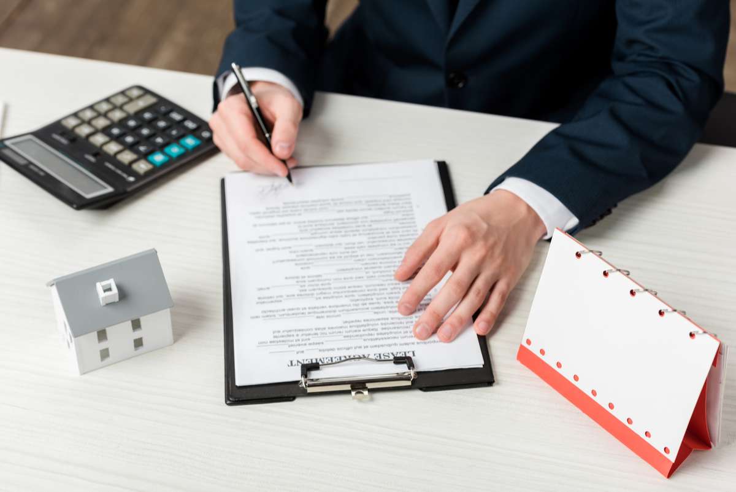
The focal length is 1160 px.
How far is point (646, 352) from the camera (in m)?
0.889
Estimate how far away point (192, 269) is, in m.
1.063
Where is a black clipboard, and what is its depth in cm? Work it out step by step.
Position in the image: (297, 384)
Edge pixels: (224, 337), (487, 352)
Size in pixels = sqrt((487 - 224)^2 + (352 - 337)^2) = 263 px
Physical size ≈ 22.0 cm
Distance = focal length * physical size / size in pixels = 1160 * 22.0 / 263 = 97.0 cm
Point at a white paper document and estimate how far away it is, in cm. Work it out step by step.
Position in the image: (330, 271)
Edge pixels: (295, 379), (365, 165)
Size in pixels = sqrt((365 - 295)^2 + (379 - 165)^2) = 225 px
Physical size ≈ 20.6 cm
Distance = focal length * physical size / size in pixels = 1160 * 20.6 / 225 = 106.2 cm
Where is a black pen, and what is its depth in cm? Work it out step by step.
Position in the image: (257, 113)
Edge pixels: (233, 62), (292, 184)
Size in pixels = sqrt((292 - 233)^2 + (184 - 62)^2) = 136 px
Physical size ≈ 13.6 cm
Distance = focal length * physical size / size in pixels = 1160 * 13.6 / 136 = 116.0 cm
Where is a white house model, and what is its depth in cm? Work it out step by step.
Position in the image: (113, 310)
Edge pixels: (62, 336), (165, 284)
Size in pixels = sqrt((165 - 62)^2 + (336 - 284)^2) = 115 px
Physical size ≈ 9.6 cm
Distance = focal length * physical size / size in pixels = 1160 * 9.6 / 115 = 96.8 cm
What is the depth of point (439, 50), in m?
1.351
